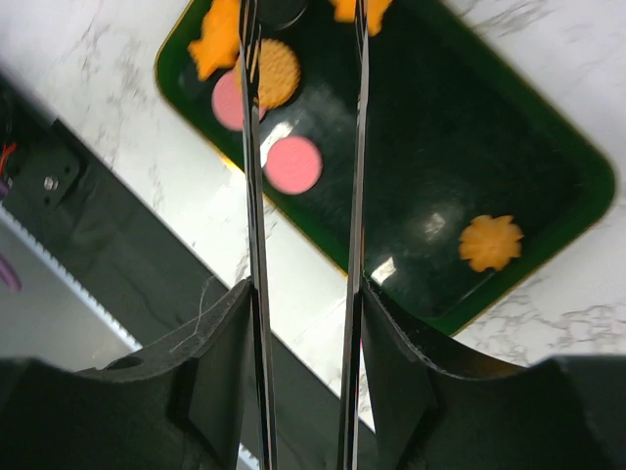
Someone wants to drag the pink cookie at pixel (294, 161) to the orange flower cookie at pixel (490, 242). Do they drag it right or left in the picture? Answer in JSON.
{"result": "right"}
On screen, must the orange flower cookie at pixel (490, 242) move down or up to reach the yellow-orange cookie at pixel (279, 69)? Answer in JSON.
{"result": "up"}
right or left: where does the dark green tray at pixel (466, 144) have to go to get to the yellow-orange cookie at pixel (279, 69)? Answer in JSON.
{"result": "left"}
In terms of width, is the pink cookie at pixel (294, 161) smaller than 1 inch? Answer in JSON.
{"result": false}
Is the orange flower cookie at pixel (490, 242) less wide than 3 inches? Answer in JSON.
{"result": true}
Regarding the picture, is the dark green tray at pixel (466, 144) down or up from the yellow-orange cookie at pixel (279, 69)? Answer in JSON.
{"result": "down"}
